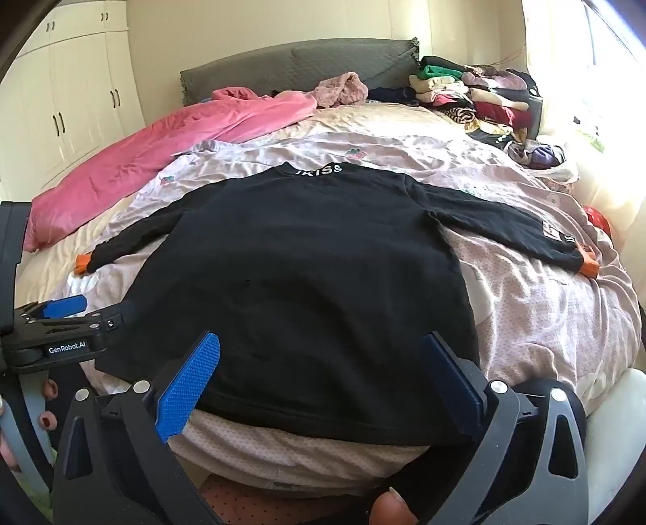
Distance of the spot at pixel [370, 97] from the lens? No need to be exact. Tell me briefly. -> Relative to the camera, the spot at pixel [370, 97] sits at a depth of 62in.
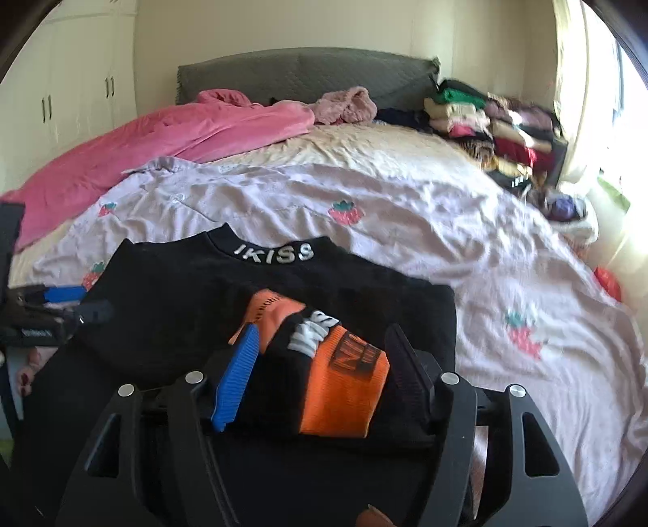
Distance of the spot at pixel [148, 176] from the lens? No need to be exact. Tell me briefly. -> Relative to the camera, the spot at pixel [148, 176] sits at a depth of 22in.
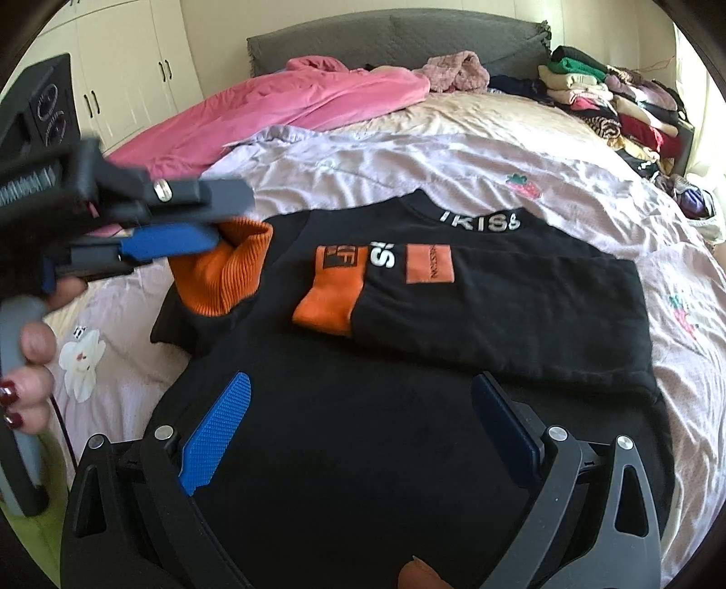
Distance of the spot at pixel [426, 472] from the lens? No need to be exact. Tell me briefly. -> Relative to the camera, the spot at pixel [426, 472] sits at a depth of 5in.
